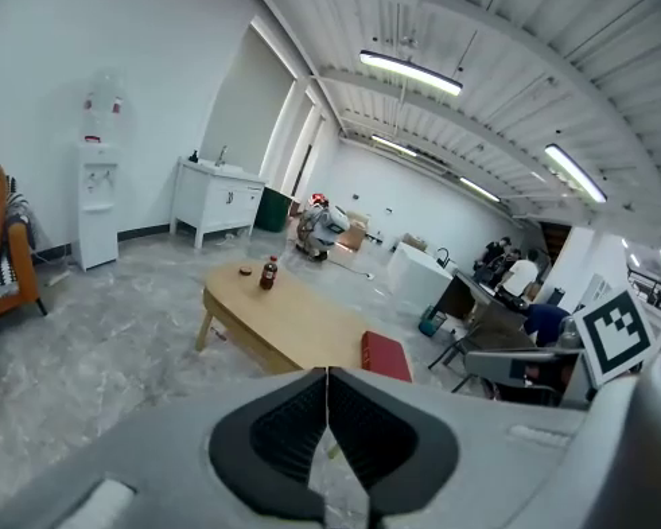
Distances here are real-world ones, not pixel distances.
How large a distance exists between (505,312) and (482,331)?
0.248 m

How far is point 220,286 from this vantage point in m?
0.811

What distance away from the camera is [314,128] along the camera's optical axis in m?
4.101

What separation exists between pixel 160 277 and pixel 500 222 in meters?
6.929

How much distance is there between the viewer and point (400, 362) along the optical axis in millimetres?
725

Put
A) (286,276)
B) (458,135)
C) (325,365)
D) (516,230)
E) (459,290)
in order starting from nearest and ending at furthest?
(325,365) → (286,276) → (459,290) → (458,135) → (516,230)

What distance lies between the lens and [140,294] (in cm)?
104.2

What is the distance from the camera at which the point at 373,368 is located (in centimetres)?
64.9

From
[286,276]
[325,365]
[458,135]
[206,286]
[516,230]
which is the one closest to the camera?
[325,365]

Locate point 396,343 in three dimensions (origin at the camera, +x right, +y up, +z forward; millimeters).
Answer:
(285, -343, 829)

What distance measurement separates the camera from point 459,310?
222.0cm

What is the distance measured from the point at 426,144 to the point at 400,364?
4.921m

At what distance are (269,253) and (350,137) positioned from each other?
4.522m

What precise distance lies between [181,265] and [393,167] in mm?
5326

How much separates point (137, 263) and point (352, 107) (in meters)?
4.872

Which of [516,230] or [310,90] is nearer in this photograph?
[310,90]

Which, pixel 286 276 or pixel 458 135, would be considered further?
pixel 458 135

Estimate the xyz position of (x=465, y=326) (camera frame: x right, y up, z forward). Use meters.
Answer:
(1.570, -0.718, 2.085)

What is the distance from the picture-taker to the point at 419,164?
486.8 centimetres

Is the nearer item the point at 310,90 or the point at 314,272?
the point at 314,272

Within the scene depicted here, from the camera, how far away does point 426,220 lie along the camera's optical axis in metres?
5.196

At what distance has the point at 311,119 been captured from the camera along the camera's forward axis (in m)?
3.801

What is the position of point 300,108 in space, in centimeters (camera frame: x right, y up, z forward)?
(-55.5, 296.4, 332.9)
